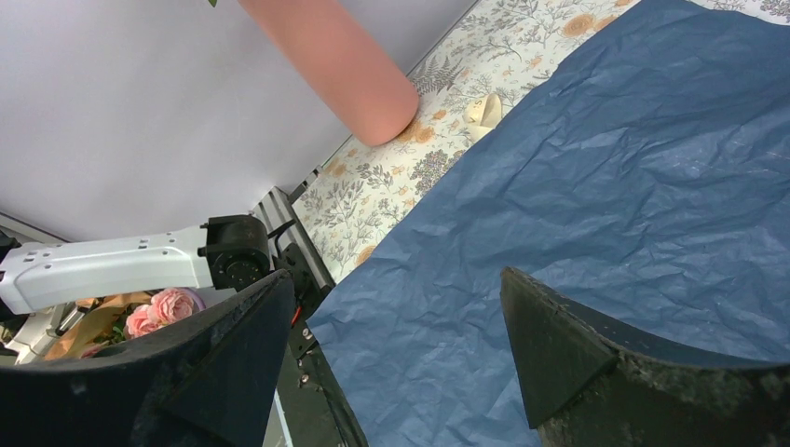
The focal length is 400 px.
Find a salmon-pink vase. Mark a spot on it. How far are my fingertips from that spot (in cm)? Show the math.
Where the fingertips would meet: at (396, 277), depth ≈ 14.9 cm
Salmon-pink vase: at (330, 48), depth ≈ 52.8 cm
Ahead = object depth - fingertip depth = 52.8 - 14.9 = 37.9 cm
Right of the fingertips ≈ -9.0 cm
Down from the fingertips ≈ -25.4 cm
Distance = √(ahead² + right² + down²) = √(37.9² + (-9.0)² + (-25.4)²) = 46.5 cm
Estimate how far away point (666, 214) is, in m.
0.321
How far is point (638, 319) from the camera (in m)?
0.298
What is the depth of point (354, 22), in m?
0.542
